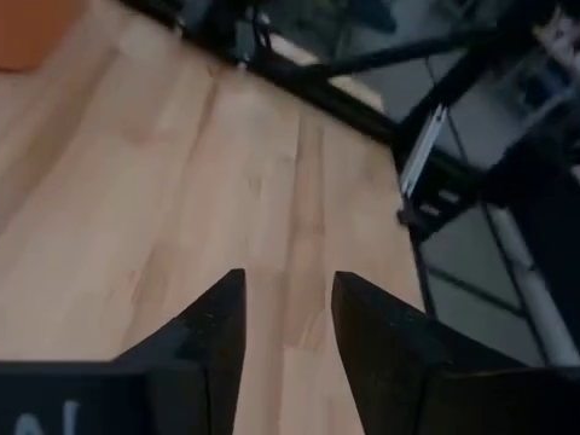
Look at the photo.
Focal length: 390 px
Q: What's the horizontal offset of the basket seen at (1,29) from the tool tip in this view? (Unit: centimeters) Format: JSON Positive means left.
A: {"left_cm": 24.1}
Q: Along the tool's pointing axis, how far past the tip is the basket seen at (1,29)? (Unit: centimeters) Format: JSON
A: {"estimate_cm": 28.8}
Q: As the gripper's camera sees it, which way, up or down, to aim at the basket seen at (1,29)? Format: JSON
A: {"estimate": "up"}
